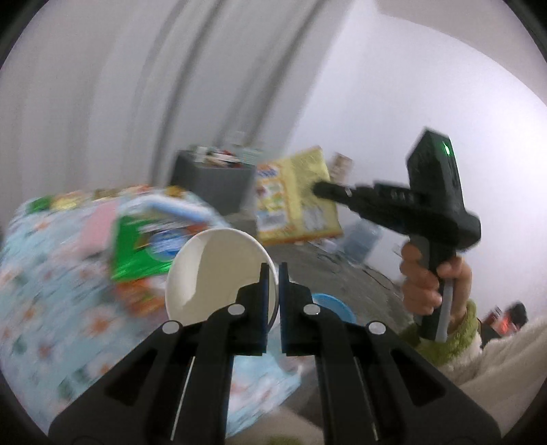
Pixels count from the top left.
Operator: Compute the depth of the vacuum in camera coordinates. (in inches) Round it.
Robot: There isn't a vacuum in this view.
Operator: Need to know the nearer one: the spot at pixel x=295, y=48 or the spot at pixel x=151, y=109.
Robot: the spot at pixel x=151, y=109
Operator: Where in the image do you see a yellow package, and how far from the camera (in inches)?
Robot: x=294, y=199, 9 inches
